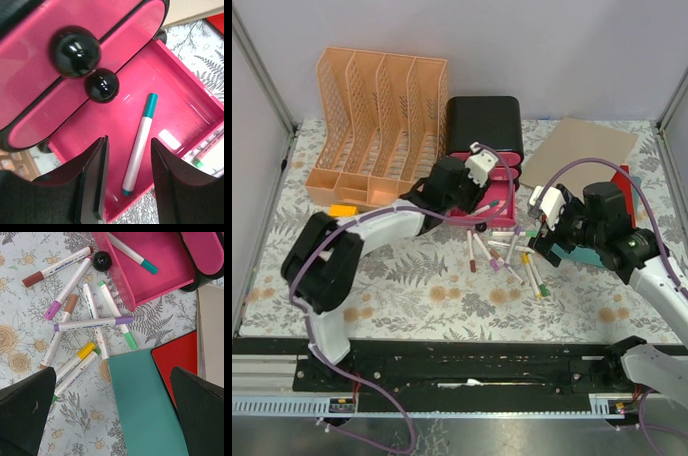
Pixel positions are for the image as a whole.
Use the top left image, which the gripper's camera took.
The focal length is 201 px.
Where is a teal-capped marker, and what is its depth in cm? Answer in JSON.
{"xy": [140, 140], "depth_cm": 23.2}
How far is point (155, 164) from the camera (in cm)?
12.2
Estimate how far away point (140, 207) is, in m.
0.237
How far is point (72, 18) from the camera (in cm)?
10.9
